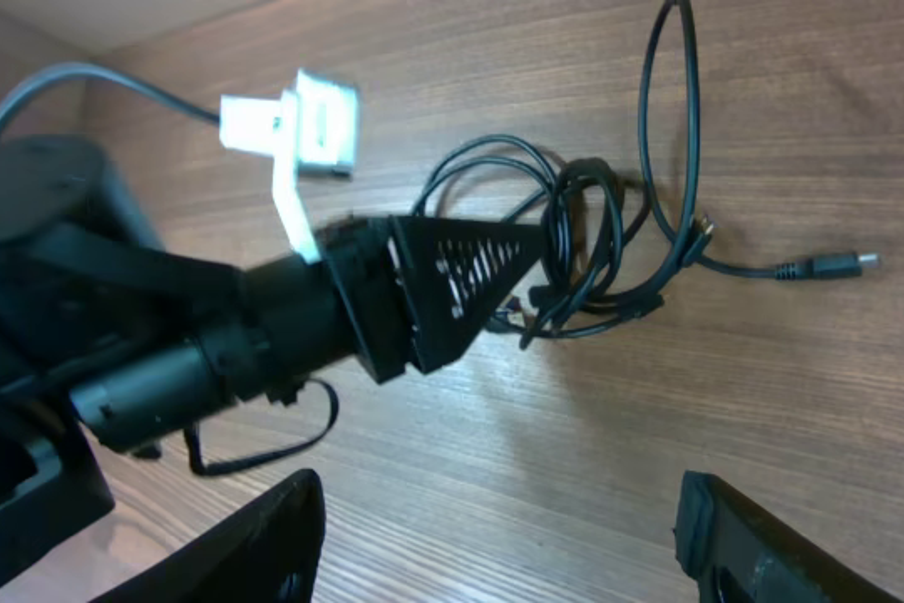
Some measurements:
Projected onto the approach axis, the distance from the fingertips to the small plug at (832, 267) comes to 0.215 m.
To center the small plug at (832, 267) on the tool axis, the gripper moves 0.182 m right and 0.038 m down.
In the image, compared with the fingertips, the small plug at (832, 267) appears higher.
